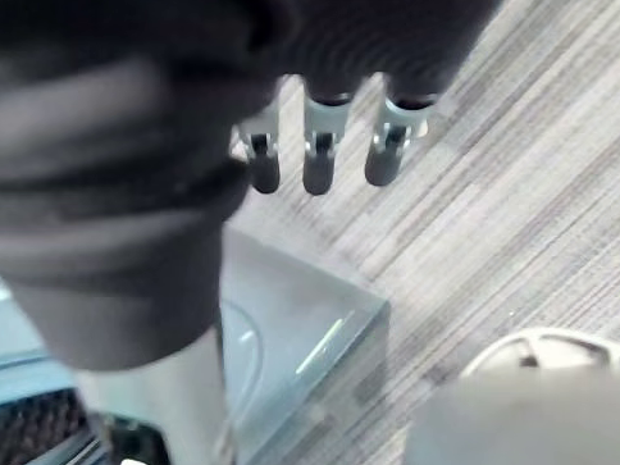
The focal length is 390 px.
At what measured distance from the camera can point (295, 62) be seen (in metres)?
0.065

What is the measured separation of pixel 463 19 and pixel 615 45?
2.130 feet

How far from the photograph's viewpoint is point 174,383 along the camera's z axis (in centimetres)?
6.7

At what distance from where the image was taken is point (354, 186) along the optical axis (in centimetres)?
67.5

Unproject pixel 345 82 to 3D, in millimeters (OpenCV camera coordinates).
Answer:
(7, -29, 78)

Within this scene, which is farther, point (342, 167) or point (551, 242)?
point (342, 167)

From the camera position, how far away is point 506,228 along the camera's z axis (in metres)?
0.550

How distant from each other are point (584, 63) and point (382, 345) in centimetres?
49.4

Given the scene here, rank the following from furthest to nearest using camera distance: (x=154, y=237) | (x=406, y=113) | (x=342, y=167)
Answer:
(x=342, y=167), (x=406, y=113), (x=154, y=237)

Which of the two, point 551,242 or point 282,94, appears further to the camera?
point 282,94

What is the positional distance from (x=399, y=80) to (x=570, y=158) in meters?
0.568

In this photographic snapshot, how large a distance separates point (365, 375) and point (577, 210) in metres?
0.375

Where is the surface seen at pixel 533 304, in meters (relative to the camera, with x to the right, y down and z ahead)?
(0.298, 0.096, 0.513)

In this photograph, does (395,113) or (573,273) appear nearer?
(395,113)

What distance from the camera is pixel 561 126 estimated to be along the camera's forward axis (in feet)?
1.796

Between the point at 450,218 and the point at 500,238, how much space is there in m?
0.075

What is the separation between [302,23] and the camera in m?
0.057

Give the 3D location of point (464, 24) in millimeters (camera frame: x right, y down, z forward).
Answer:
(28, -37, 71)

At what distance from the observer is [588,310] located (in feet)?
1.589

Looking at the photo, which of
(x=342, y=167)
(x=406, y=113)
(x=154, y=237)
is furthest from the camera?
(x=342, y=167)

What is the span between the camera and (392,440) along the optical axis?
0.551 metres

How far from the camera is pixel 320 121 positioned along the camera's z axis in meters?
0.143

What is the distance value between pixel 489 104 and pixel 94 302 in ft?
2.151
